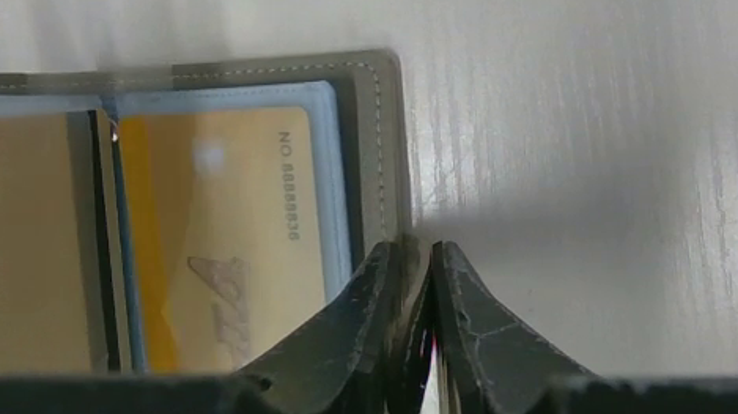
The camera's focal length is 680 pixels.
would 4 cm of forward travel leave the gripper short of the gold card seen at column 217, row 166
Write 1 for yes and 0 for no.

0

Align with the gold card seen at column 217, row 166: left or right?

left

